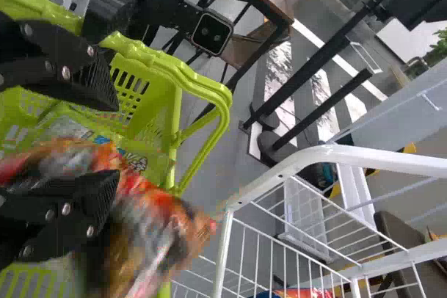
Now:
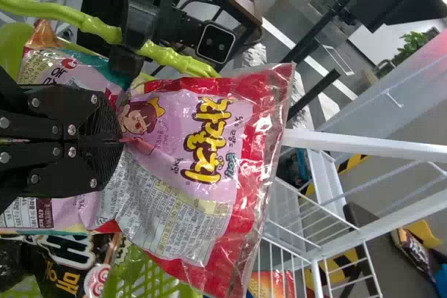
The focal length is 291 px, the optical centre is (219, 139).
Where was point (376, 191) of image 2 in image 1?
[408, 198]
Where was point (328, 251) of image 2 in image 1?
[370, 270]
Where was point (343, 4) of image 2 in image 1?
[379, 1]
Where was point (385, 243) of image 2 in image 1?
hidden
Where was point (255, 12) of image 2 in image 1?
[286, 9]
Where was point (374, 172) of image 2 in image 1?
[405, 177]
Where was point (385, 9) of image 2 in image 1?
[426, 5]
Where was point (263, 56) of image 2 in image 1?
[287, 53]
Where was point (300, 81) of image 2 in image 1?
[326, 78]
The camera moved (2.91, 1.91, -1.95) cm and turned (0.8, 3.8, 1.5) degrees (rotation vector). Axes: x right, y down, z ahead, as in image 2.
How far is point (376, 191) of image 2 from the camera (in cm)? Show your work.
Same point in image 1: (408, 198)
Lens distortion: small
Without the rotation = (408, 198) rotated by (-0.8, -3.8, -1.5) degrees = (384, 195)
Parallax in x = 384 - 376 = 8 px, too small to triangulate
Depth by eye ≈ 154.3 cm
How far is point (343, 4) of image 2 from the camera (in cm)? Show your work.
Same point in image 1: (379, 1)
Lens distortion: small
Without the rotation = (379, 1) rotated by (-0.8, -3.8, -1.5) degrees = (350, 7)
Parallax in x = 350 - 343 = 7 px, too small to triangulate
Depth by eye ≈ 157.2 cm
